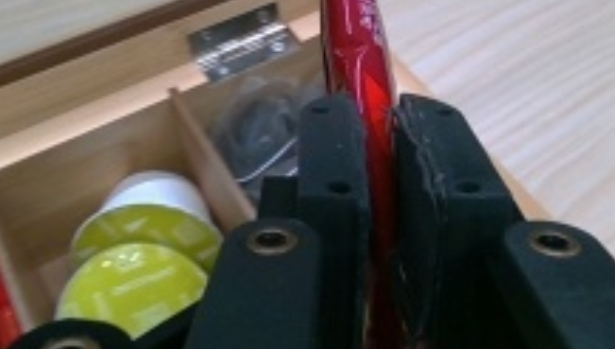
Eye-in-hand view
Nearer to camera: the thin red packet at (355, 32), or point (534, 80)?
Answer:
The thin red packet at (355, 32) is closer.
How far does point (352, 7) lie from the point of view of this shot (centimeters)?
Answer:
10.8cm, roughly.
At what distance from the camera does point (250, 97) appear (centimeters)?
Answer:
22.9cm or so.
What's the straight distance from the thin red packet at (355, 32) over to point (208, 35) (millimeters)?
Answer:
approx 134mm
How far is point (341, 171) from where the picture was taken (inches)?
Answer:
I'd say 3.2in.
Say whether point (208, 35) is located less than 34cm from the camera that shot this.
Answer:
yes
